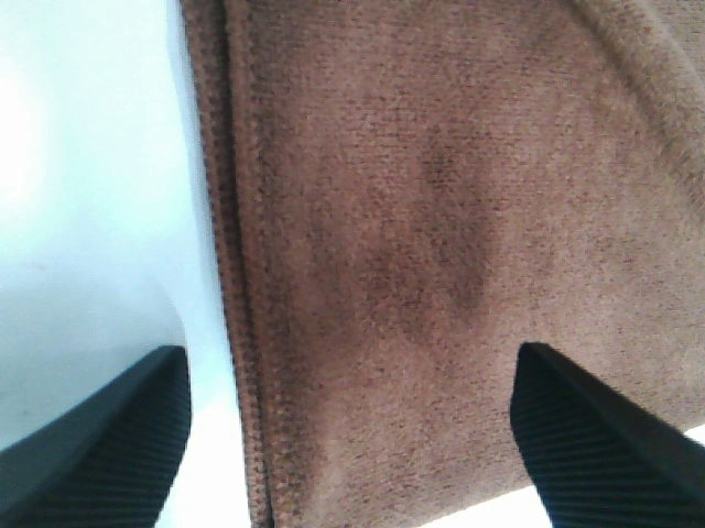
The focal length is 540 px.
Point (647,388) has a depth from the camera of 186 mm.
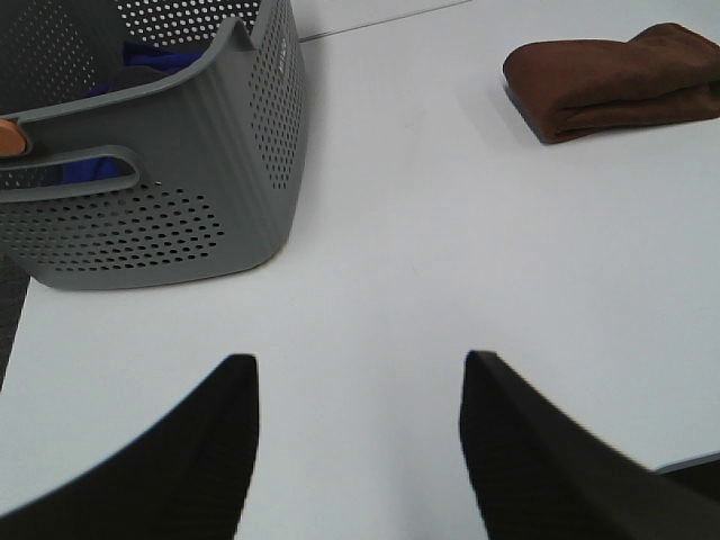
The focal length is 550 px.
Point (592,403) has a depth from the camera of 354 mm.
